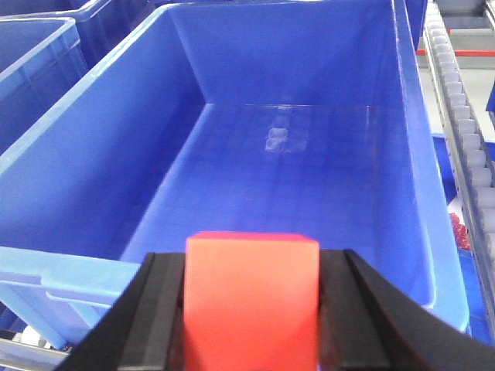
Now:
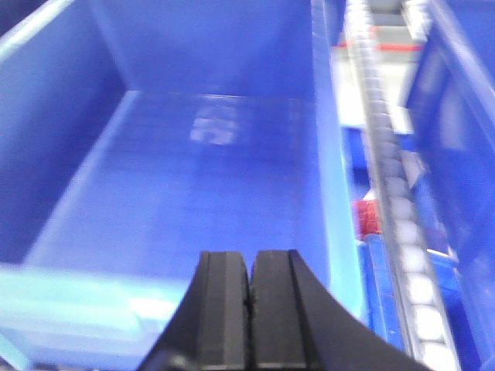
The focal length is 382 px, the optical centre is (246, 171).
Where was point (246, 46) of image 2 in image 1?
[321, 55]
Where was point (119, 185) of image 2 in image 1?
[200, 191]
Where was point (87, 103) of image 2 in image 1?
[170, 116]
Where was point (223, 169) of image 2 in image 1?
[298, 177]
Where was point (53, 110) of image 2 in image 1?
[143, 122]
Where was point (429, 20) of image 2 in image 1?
out of view
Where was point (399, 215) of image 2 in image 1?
[492, 227]
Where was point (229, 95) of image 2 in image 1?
[302, 104]
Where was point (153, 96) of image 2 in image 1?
[229, 107]
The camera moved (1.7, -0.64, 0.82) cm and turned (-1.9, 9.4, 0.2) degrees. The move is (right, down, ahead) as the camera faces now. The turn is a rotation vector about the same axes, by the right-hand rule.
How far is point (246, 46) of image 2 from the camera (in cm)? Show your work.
Match in image 1: (321, 55)
Lens distortion: small
Corrected for the turn = (321, 55) rotated by (1.9, -9.4, -0.2) degrees = (257, 43)
Disparity in x = 257 − 246 = 11 px
Pixels from centre = 257 − 246 = 11 px
Depth = (focal length × move right − pixels from centre × move ahead) ÷ disparity = (382 × 1.7 − 11 × 0.82) ÷ 11 = (649.4 − 9.02) ÷ 11 = 640.38 ÷ 11 = 58.2 cm
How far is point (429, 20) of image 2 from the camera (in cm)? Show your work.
Match in image 1: out of view, so can't triangulate
Depth by eye ≈ 51.7 cm
